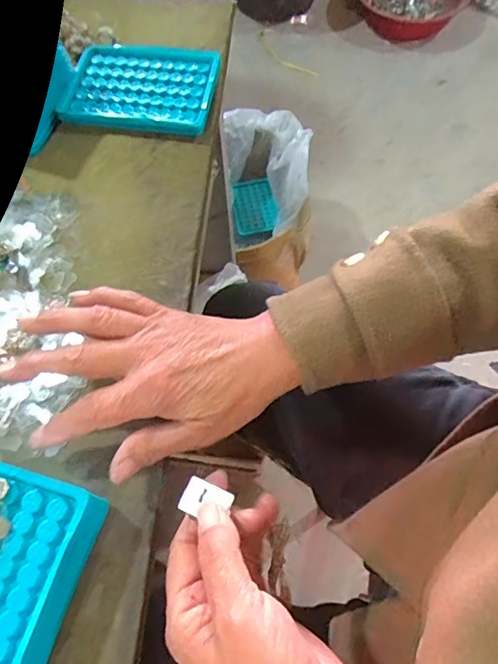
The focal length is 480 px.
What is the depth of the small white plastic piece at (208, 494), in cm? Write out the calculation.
Edge pixels: (184, 488), (229, 509)
True size ~ 2.7 cm
Size in the image = sqrt((229 - 184)**2 + (509 - 488)**2) = 50 px
Depth = focal length * true size / size in the image = 480 * 2.7 / 50 = 25.9 cm
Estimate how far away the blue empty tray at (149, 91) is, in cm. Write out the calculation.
Edge pixels: (72, 79), (214, 95)
True size ~ 13.1 cm
Size in the image = sqrt((214 - 72)**2 + (95 - 79)**2) = 143 px
Depth = focal length * true size / size in the image = 480 * 13.1 / 143 = 44.0 cm
